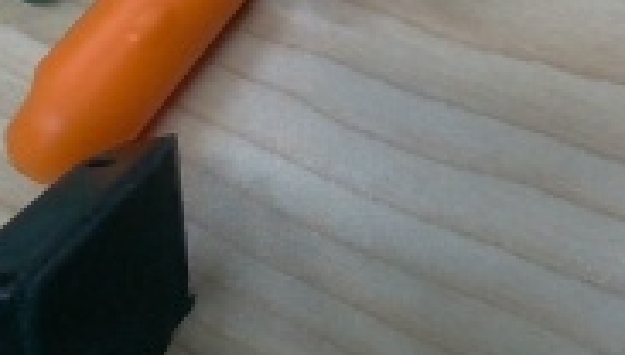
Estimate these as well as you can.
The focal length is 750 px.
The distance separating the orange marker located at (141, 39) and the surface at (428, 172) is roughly 0.046m.
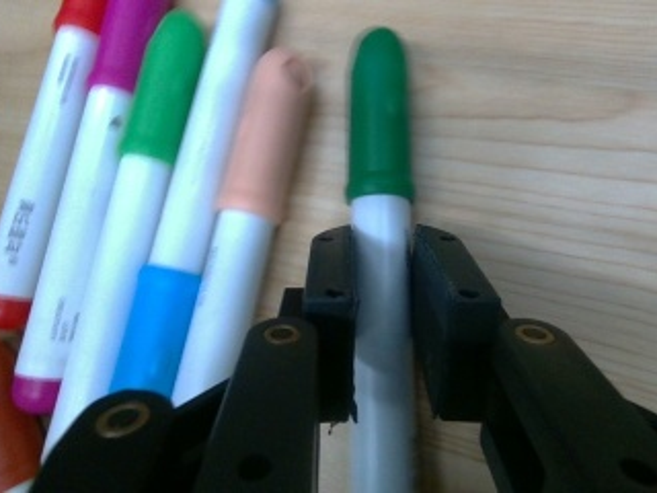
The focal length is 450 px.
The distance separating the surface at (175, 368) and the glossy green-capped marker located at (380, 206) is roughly 0.065m.
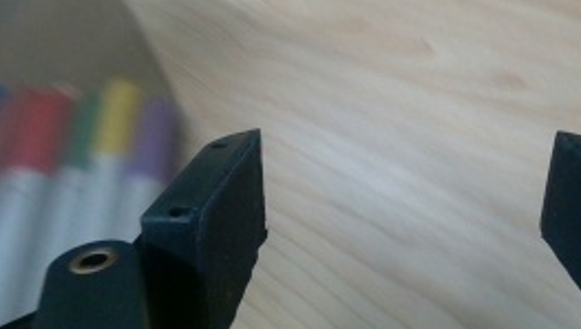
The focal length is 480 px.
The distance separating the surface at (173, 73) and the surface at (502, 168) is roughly 0.183m.
